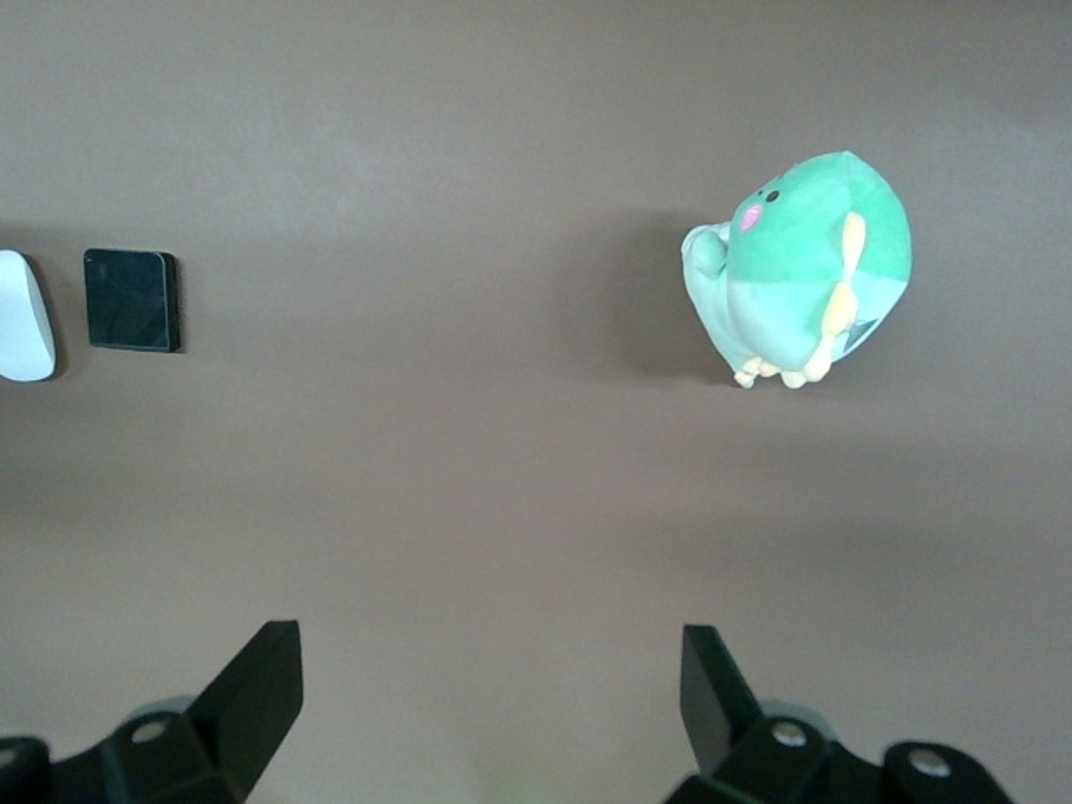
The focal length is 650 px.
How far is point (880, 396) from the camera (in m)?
0.54
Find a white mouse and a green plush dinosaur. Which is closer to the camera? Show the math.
White mouse: at (27, 347), depth ≈ 56.4 cm
Green plush dinosaur: at (791, 283), depth ≈ 36.3 cm
Compare the depths: 36.3 < 56.4
Closer: green plush dinosaur
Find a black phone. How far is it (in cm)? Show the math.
Pixel: (131, 293)
Opposite edges: (131, 252), (131, 349)
Apparent size = 349 − 252 = 97 px
Physical size ≈ 8.3 cm
Depth = focal length × physical size ÷ apparent size = 650 × 8.3 ÷ 97 = 55.6 cm
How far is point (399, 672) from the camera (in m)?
0.62
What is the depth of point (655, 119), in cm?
51.3
